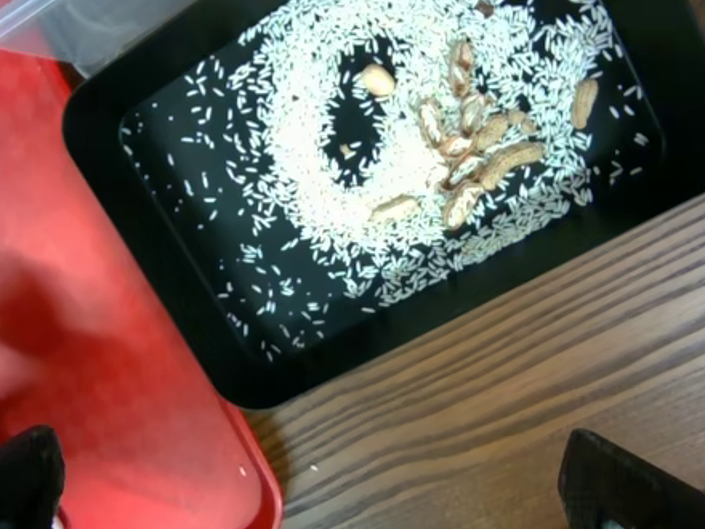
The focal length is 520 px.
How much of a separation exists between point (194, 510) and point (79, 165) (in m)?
0.224

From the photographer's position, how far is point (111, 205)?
0.254 metres

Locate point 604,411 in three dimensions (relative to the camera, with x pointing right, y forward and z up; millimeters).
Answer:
(141, 302, -82)

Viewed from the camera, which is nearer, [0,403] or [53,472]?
[53,472]

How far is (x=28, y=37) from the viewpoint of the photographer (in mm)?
193

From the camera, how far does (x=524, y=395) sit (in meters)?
0.303

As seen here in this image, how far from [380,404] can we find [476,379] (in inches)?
2.24

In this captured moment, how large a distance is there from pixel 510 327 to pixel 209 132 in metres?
0.197

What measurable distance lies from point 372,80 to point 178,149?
0.111 m

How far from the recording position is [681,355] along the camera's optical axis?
29.4 cm

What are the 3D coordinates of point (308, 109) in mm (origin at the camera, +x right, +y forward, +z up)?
(-24, 273, 82)

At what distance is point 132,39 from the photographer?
10.51 inches

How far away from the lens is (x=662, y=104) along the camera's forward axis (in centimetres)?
26.2

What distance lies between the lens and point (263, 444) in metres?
0.316

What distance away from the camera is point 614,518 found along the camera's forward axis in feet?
0.272

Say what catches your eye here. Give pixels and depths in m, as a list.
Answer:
- wooden table (606, 343): 0.295 m

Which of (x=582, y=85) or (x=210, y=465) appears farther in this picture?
(x=210, y=465)

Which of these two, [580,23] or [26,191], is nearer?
[580,23]
